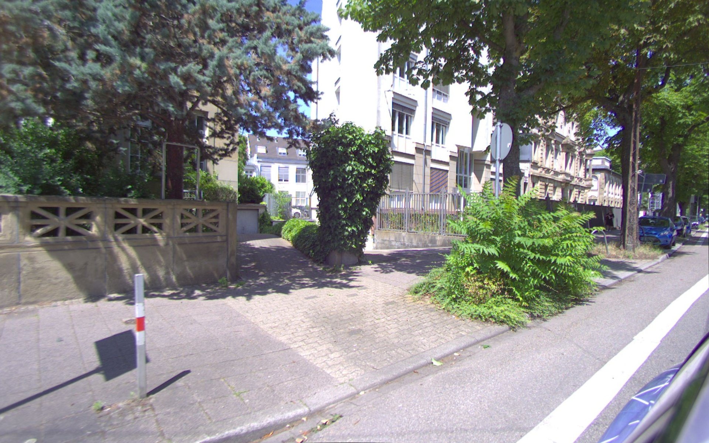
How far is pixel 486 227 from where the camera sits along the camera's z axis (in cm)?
568

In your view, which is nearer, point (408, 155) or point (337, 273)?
point (337, 273)

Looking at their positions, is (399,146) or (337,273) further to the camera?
(399,146)

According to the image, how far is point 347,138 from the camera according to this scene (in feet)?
26.0

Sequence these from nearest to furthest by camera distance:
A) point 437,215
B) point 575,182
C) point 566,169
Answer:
point 437,215 < point 566,169 < point 575,182

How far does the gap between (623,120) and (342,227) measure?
12456mm

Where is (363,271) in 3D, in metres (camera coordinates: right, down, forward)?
(0.29, 1.14, 7.95)

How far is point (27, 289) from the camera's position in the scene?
472 cm

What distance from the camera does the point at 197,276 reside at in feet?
20.4

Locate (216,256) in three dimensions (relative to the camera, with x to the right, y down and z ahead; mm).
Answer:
(-2349, 658, 6458)

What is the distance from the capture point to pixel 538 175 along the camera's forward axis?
34841 mm

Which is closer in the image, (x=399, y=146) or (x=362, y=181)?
(x=362, y=181)

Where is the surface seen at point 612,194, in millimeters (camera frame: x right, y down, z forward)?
(41850, -3481, 58494)

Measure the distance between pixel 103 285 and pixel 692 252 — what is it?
19742 mm

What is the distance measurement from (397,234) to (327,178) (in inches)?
377

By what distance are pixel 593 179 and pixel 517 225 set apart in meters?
49.5

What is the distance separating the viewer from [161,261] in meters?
5.84

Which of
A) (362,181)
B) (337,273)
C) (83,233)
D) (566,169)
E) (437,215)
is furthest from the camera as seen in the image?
(566,169)

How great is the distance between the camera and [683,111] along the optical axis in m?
18.6

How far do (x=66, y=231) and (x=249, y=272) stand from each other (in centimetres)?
313

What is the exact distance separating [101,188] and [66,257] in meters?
1.16

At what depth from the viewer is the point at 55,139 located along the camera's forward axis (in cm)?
655

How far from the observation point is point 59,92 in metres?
4.47
